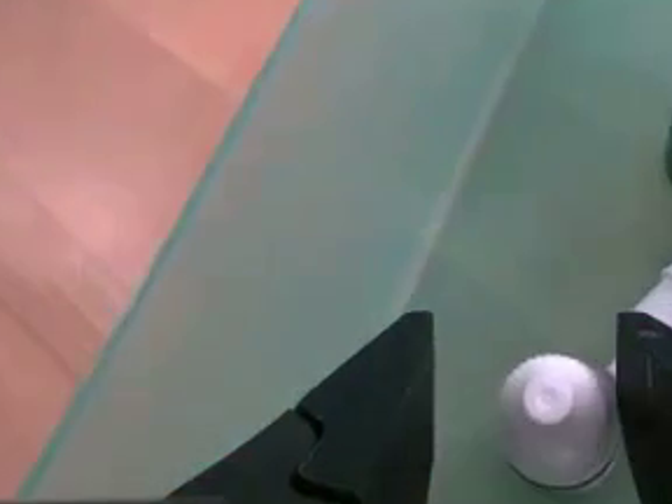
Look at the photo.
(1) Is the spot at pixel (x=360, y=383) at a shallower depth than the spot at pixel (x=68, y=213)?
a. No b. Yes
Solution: b.
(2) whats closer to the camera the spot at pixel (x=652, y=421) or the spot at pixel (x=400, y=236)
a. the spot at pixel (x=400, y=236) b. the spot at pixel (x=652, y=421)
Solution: b.
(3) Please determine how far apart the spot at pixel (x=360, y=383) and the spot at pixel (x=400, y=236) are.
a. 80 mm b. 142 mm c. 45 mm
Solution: a.
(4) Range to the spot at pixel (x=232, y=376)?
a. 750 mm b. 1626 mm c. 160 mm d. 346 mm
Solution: c.
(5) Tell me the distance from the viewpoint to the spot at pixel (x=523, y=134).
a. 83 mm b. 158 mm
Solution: b.
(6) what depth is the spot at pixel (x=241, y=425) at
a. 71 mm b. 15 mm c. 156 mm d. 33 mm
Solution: c.
